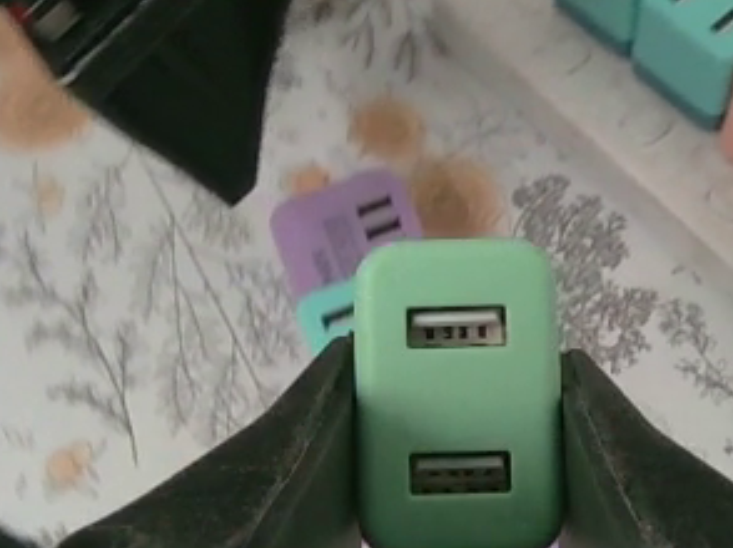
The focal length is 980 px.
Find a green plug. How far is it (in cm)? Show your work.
Location: (455, 399)
Edges: (356, 405), (558, 399)
Size in the image = √((558 − 356)² + (405 − 399)²) = 202 px
Actual size ≈ 2.5 cm
Depth = focal length × actual size / size in the image = 980 × 2.5 / 202 = 12.1 cm
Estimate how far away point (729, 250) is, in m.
0.33
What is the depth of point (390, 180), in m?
0.35
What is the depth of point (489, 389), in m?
0.12
